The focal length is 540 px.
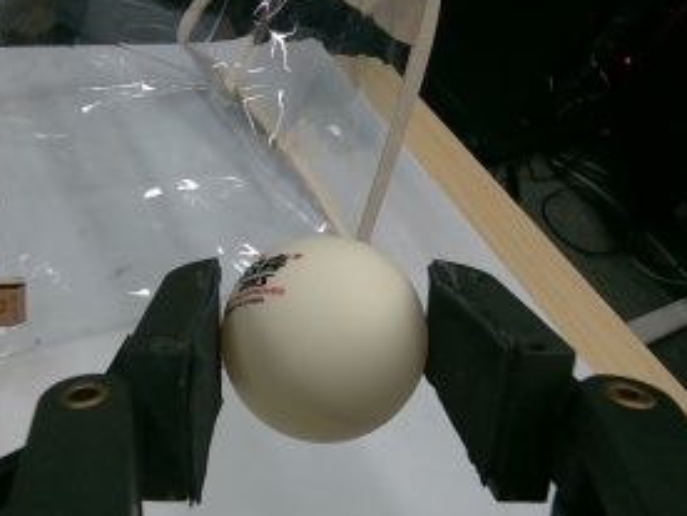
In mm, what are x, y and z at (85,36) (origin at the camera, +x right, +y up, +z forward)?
(-207, 179, 416)

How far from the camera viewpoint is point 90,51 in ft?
1.383

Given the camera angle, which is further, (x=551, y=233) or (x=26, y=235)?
(x=551, y=233)

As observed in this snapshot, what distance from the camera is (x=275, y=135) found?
43.6 cm

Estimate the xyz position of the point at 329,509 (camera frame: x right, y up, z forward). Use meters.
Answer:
(-0.007, -0.125, 0.266)

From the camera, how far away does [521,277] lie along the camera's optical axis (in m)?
0.452

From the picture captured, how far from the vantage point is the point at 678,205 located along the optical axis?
150.1 cm

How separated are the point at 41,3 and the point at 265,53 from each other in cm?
19.6

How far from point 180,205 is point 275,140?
10.9 cm

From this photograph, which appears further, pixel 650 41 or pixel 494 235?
pixel 650 41

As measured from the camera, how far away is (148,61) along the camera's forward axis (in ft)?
1.434

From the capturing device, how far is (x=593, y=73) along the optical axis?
1.766m

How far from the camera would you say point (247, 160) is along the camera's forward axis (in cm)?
40.9

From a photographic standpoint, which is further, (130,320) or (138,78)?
(138,78)

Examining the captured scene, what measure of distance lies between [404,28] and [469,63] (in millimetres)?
1385

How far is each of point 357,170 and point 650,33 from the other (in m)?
1.639

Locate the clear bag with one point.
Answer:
(128, 160)

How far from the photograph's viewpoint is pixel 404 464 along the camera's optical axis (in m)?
0.297
